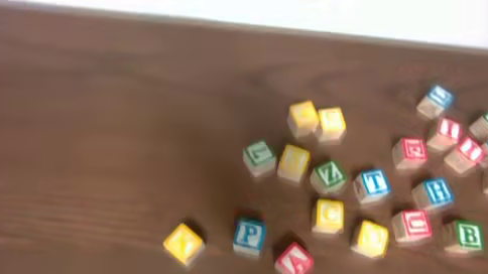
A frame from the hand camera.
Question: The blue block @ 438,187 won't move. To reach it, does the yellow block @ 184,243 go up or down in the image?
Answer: up

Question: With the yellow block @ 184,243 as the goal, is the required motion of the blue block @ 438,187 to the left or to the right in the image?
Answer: left

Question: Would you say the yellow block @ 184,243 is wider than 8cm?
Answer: Nope.

